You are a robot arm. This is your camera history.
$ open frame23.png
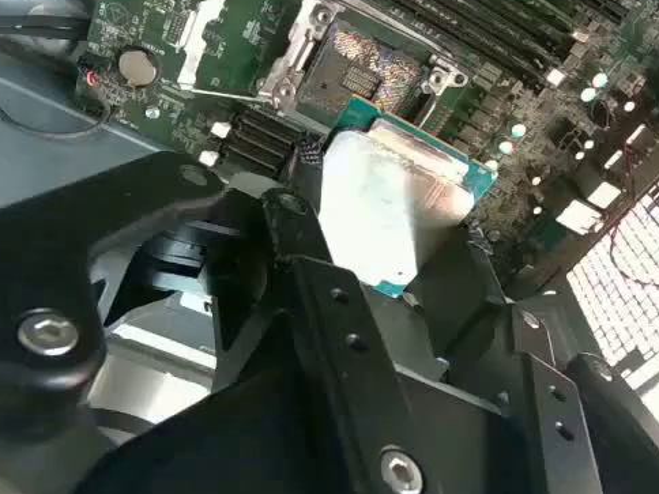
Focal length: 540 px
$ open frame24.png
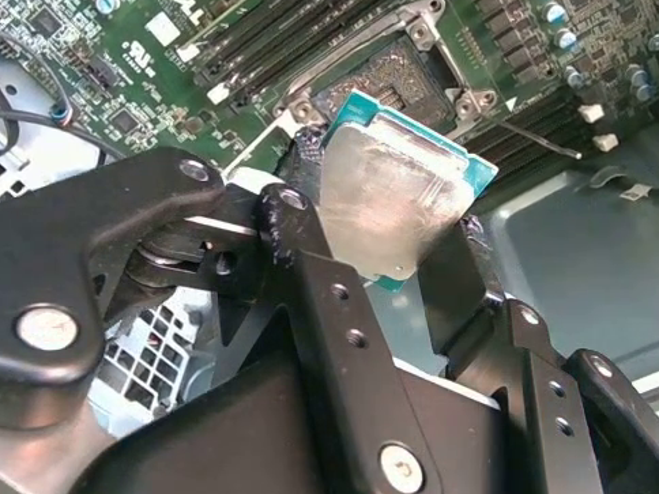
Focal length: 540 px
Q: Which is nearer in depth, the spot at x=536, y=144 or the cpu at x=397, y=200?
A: cpu at x=397, y=200
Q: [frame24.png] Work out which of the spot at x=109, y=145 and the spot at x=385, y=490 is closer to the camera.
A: spot at x=385, y=490
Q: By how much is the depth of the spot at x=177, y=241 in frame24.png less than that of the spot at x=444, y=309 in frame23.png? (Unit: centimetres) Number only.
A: 3.6
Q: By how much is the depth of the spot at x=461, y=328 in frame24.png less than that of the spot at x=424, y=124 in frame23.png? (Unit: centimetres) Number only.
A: 18.6
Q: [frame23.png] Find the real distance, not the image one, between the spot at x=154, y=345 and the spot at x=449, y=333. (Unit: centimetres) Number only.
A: 13.3
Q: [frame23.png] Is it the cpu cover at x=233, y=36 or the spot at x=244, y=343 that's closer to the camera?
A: spot at x=244, y=343
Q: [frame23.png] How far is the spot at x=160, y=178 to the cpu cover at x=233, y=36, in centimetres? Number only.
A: 21.6
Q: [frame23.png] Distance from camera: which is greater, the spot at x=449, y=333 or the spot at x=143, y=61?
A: spot at x=143, y=61
